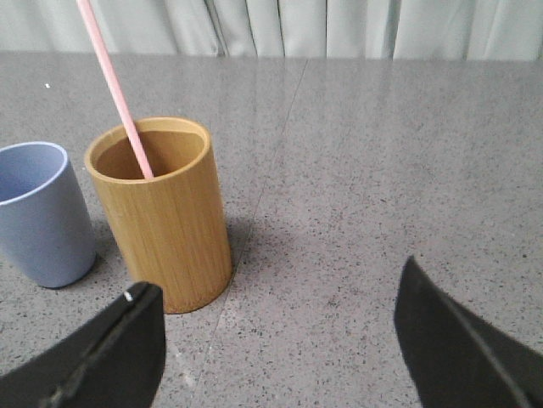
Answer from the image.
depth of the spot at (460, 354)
~0.081 m
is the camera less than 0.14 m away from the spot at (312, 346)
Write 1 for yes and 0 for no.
0
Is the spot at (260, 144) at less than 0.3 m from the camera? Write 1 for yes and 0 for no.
0
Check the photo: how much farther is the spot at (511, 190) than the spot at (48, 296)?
~0.066 m
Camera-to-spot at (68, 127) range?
~0.570 m
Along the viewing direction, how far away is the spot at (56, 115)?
~0.600 m
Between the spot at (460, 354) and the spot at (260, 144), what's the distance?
~0.442 m
